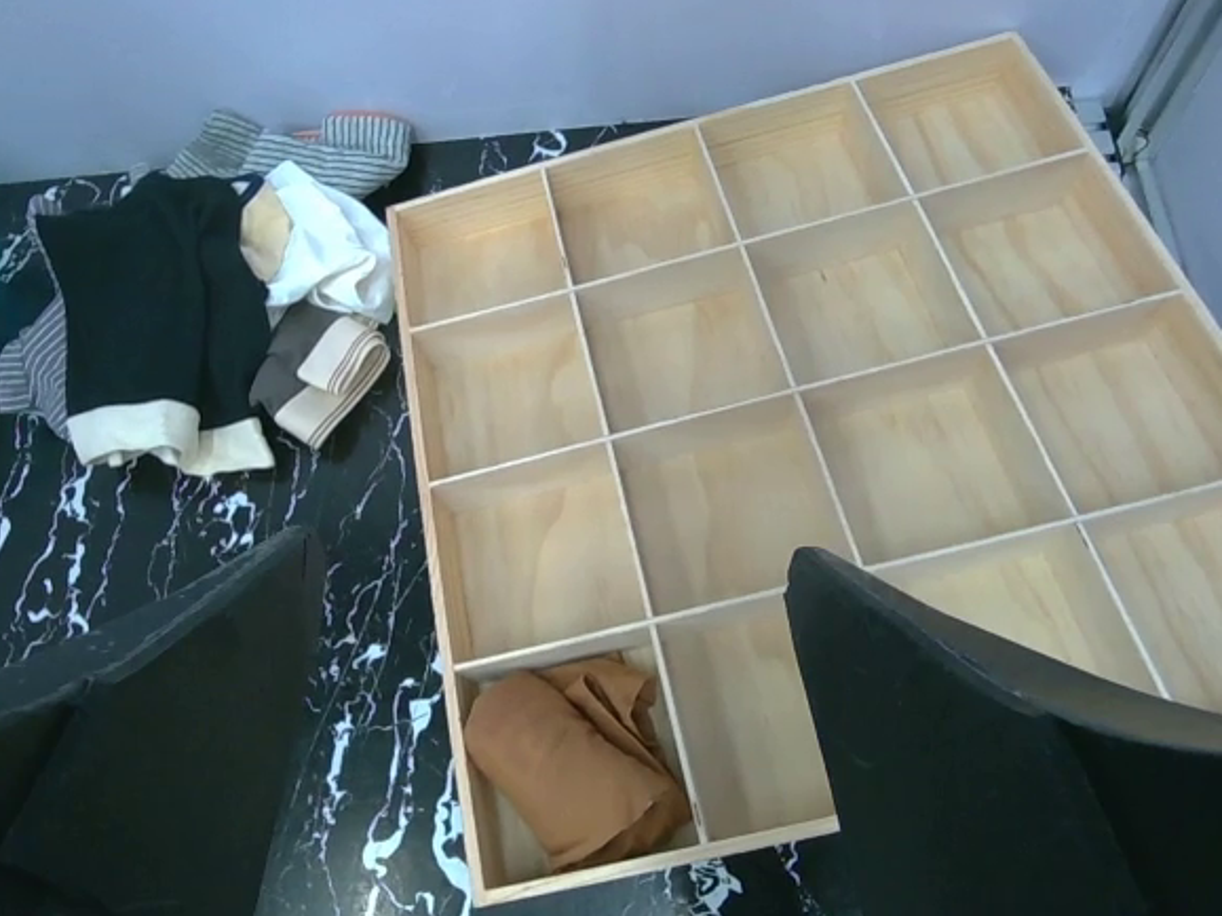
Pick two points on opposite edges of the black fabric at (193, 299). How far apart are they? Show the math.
True size ≈ 14.9 cm
Edge pixels: (65, 322), (265, 287)
Apparent size = √((265 − 65)² + (322 − 287)²) = 203 px
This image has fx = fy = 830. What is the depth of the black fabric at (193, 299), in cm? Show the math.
Distance from the camera = focal length × true size / apparent size = 830 × 14.9 / 203 = 60.9 cm
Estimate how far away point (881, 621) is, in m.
0.105
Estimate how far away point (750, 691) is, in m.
0.442
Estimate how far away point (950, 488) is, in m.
0.469
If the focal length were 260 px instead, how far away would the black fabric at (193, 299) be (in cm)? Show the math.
Distance from the camera = focal length × true size / apparent size = 260 × 14.9 / 203 = 19.1 cm
